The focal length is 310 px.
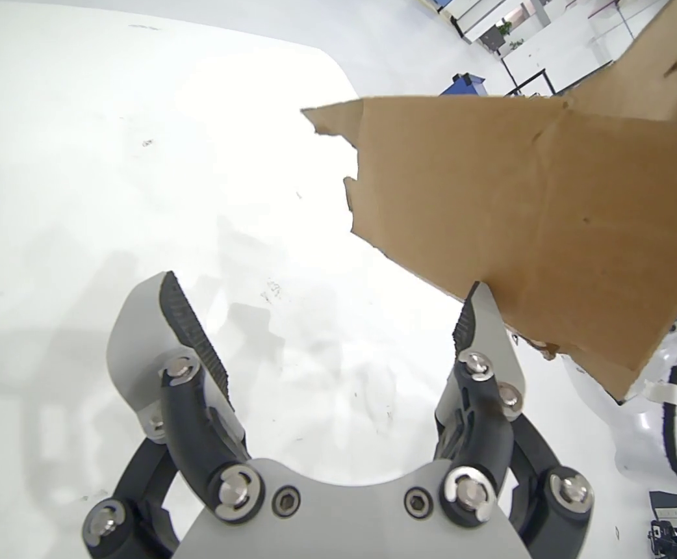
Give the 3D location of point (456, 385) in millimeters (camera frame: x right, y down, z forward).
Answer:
(35, 31, 89)

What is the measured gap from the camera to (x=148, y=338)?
8.7cm

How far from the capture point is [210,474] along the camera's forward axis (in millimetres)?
64

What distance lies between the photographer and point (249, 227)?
310 millimetres

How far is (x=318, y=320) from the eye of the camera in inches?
12.92

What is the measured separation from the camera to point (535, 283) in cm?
10.9

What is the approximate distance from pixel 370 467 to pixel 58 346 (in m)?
0.279

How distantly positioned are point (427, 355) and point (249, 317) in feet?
0.908

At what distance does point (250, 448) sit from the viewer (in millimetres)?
237

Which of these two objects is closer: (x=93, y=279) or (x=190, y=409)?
(x=190, y=409)

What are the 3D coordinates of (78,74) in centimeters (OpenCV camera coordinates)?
(-20.9, -16.5, 24.3)

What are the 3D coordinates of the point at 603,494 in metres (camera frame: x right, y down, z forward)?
(3.053, 2.487, 3.178)

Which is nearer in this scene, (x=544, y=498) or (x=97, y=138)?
(x=544, y=498)

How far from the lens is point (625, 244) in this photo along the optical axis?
81 mm

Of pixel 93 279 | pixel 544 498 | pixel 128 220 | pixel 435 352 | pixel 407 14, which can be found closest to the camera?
pixel 544 498

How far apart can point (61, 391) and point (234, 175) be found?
23.0 centimetres

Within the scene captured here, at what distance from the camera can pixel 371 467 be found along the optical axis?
30.7cm

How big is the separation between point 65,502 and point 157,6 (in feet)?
5.835

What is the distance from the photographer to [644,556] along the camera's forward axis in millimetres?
3554

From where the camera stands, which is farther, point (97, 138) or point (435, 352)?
point (435, 352)

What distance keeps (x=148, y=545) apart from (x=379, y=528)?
0.052 meters

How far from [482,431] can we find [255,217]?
0.293m

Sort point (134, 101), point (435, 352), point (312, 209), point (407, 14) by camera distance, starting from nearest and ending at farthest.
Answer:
1. point (134, 101)
2. point (312, 209)
3. point (435, 352)
4. point (407, 14)
